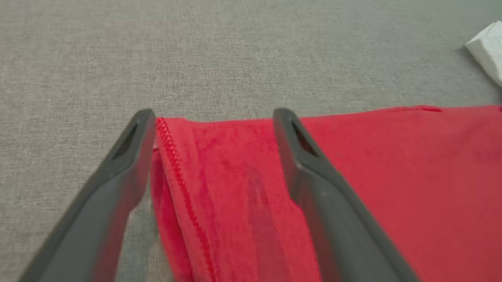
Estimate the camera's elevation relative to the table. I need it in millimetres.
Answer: 140
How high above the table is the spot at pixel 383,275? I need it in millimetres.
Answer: 81
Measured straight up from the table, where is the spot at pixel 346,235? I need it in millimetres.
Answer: 76
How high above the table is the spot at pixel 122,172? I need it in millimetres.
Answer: 64
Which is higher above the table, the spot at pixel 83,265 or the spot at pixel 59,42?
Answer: spot at pixel 83,265
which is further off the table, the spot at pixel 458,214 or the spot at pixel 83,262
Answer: spot at pixel 83,262
